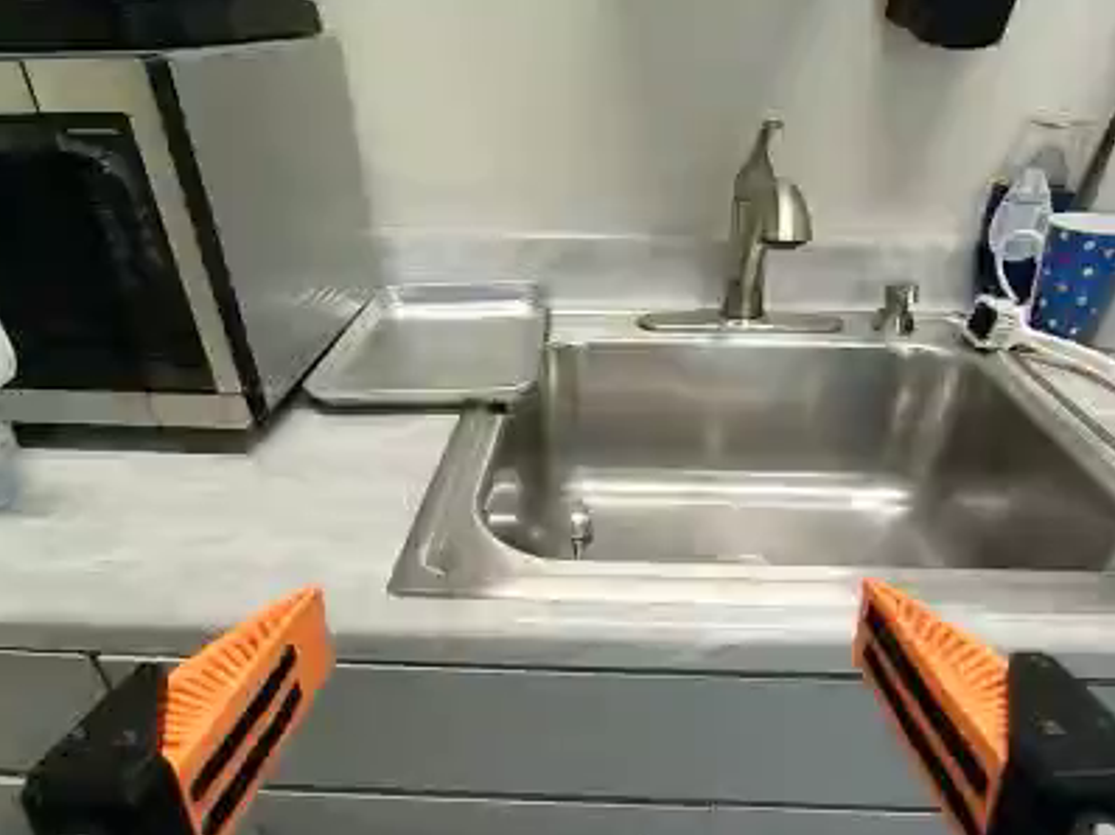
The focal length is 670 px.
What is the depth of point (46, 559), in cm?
50.4
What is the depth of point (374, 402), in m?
0.682
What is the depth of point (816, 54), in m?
0.796
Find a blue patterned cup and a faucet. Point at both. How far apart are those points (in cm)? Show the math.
Blue patterned cup: at (1085, 253), depth ≈ 72.9 cm
Faucet: at (769, 217), depth ≈ 60.7 cm
Offset across the image ≈ 38.2 cm
Depth offset = 72.9 − 60.7 = 12.2 cm
Straight-line distance = √(offset across the image² + depth offset²) = √(38.2² + 12.2²) = 40.1 cm
